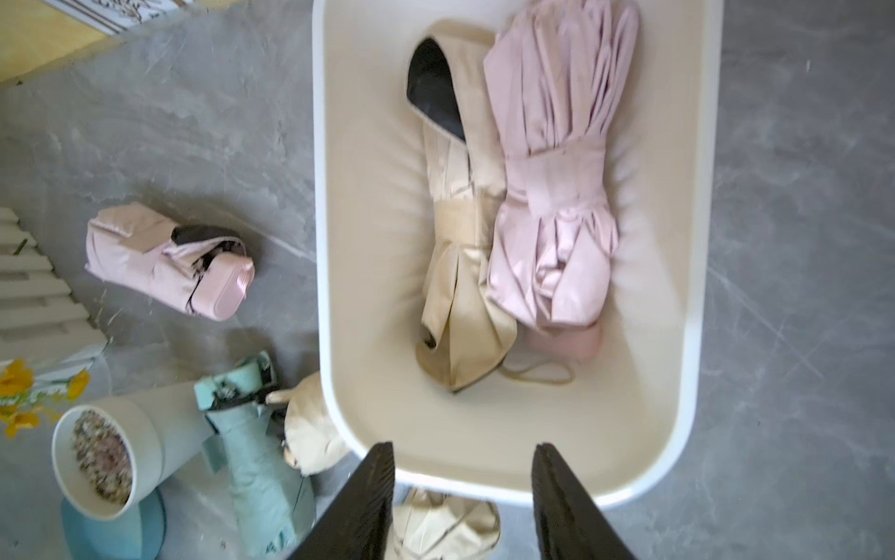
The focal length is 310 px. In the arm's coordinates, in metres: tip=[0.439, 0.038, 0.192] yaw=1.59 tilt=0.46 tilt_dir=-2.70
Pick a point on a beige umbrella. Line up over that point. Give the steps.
Beige umbrella: at (470, 329)
Where the gripper would land: (492, 361)
Error right in the image ~ -0.015 m
Error up in the image ~ 0.016 m
Image right, in the arm's axes = (cos(yaw), sin(yaw)) = (cos(1.59), sin(1.59)) = (-0.019, 1.000)
Image up, in the arm's axes = (-sin(yaw), cos(yaw)) = (-1.000, -0.019)
Move = error right * image right + error up * image up = -0.015 * (-0.019, 1.000) + 0.016 * (-1.000, -0.019) = (-0.016, -0.015) m
Target = tip + move = (0.439, 0.038) + (-0.016, -0.015) = (0.423, 0.023) m
Length of the move = sqrt((-0.016)**2 + (-0.015)**2) = 0.022 m
Lined up before the move (within 0.02 m)? 0.022 >= 0.02, so no
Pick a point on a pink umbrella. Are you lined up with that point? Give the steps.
Pink umbrella: at (557, 63)
Where the gripper would land: (492, 361)
Error right in the image ~ 0.033 m
Error up in the image ~ 0.150 m
Image right, in the arm's axes = (cos(yaw), sin(yaw)) = (cos(1.59), sin(1.59)) = (-0.019, 1.000)
Image up, in the arm's axes = (-sin(yaw), cos(yaw)) = (-1.000, -0.019)
Move = error right * image right + error up * image up = 0.033 * (-0.019, 1.000) + 0.150 * (-1.000, -0.019) = (-0.151, 0.030) m
Target = tip + move = (0.439, 0.038) + (-0.151, 0.030) = (0.288, 0.068) m
Length of the move = sqrt((-0.151)**2 + 0.030**2) = 0.154 m
Lined up (within 0.02 m)? 0.154 >= 0.02, so no
